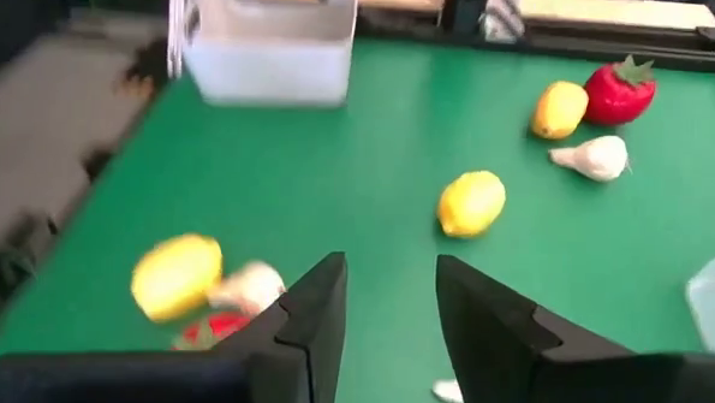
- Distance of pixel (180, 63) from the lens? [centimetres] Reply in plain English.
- Along the camera's viewing axis, pixel (180, 63) is 51.4 cm out.
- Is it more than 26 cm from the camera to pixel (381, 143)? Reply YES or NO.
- YES.
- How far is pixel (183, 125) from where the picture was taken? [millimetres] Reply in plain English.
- Pixel (183, 125) lies at roughly 443 mm from the camera.
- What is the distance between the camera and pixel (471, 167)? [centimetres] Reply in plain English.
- Relative to the camera, pixel (471, 167) sits at a depth of 41.2 cm.
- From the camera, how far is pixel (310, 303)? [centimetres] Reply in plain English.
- Pixel (310, 303) has a depth from the camera of 7.4 cm.
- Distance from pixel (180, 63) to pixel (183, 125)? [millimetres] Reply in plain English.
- In the real scene, pixel (183, 125) and pixel (180, 63) are separated by 124 mm, point to point.
